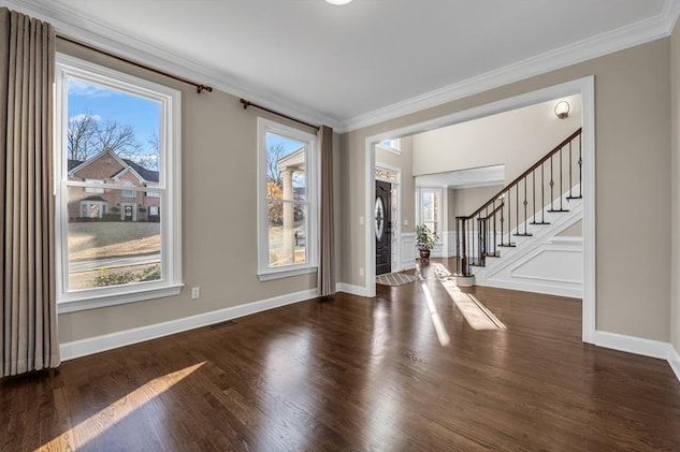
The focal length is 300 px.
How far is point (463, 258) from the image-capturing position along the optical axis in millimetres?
5425

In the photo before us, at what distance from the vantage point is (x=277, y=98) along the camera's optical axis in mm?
3957

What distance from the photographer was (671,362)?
2.28 m

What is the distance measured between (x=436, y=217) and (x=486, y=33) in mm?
7512

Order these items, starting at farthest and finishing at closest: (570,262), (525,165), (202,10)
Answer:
1. (525,165)
2. (570,262)
3. (202,10)

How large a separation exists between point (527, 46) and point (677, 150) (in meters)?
1.48

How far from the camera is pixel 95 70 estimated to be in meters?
2.61

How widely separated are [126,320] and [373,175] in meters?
3.56

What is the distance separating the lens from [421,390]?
1.99 meters

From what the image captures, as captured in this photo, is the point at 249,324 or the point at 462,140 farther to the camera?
the point at 462,140

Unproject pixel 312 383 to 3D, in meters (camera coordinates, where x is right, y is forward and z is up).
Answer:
(-0.19, 2.09, -1.10)

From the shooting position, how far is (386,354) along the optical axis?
2541 mm

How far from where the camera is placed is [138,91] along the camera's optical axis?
2.90 meters

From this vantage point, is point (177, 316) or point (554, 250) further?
point (554, 250)

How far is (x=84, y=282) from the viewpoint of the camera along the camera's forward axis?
102 inches

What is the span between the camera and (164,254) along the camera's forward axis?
3.07m

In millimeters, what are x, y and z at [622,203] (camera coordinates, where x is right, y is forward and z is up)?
(2444, 2593, 195)

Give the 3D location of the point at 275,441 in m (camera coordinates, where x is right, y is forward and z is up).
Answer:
(-0.33, 1.52, -1.09)

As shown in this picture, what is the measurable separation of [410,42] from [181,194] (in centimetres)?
269

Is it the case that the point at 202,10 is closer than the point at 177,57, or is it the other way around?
the point at 202,10

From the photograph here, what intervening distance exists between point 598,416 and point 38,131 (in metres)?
4.14

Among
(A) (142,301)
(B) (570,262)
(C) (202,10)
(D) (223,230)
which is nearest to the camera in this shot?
(C) (202,10)

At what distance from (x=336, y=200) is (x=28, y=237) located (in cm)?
358
